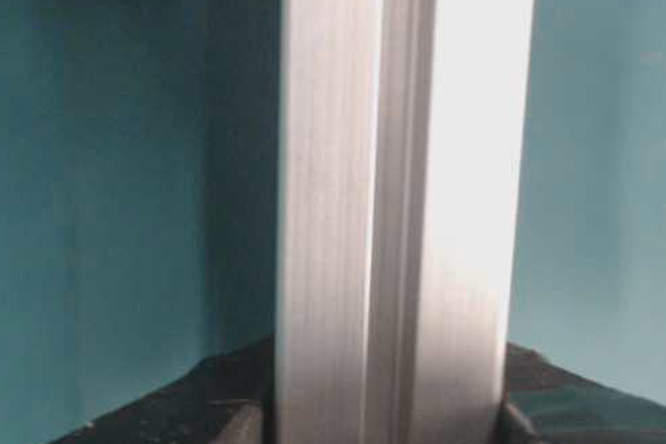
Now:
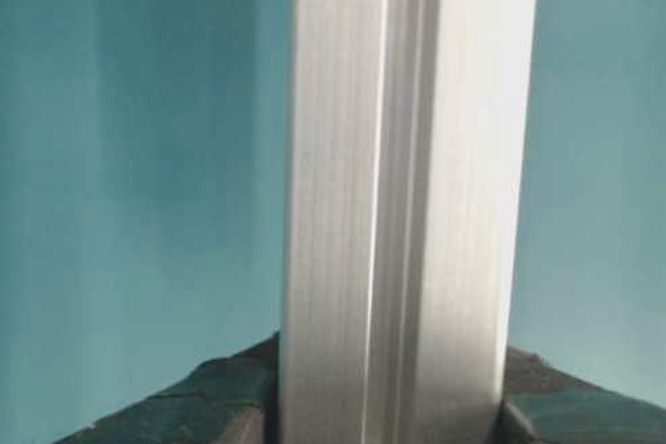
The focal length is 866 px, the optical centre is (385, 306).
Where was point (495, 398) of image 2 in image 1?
moved
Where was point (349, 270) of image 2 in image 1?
moved
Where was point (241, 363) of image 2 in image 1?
on the gripper
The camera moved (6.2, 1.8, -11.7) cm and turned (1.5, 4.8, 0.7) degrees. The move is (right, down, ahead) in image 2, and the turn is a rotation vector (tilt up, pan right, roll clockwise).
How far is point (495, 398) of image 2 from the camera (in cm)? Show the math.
Match in image 1: it moved, so can't triangulate
Estimated depth ~ 11.3 cm
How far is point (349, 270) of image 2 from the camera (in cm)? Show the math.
Match in image 1: it moved, so can't triangulate
Estimated depth ~ 11.0 cm
